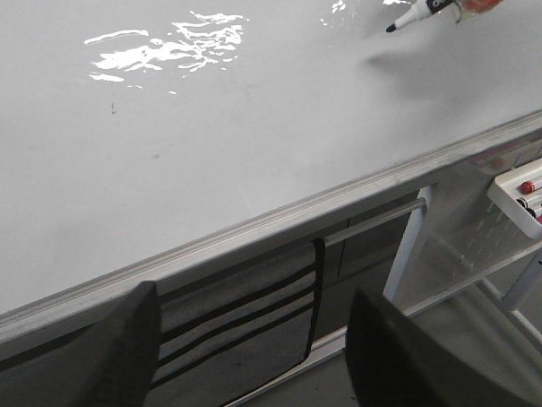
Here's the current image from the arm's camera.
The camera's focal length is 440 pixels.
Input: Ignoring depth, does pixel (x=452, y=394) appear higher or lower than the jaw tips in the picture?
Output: lower
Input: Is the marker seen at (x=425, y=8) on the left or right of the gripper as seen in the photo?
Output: right
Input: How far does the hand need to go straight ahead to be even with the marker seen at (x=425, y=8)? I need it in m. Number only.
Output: 0.236
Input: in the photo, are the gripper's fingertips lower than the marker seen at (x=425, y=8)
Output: yes
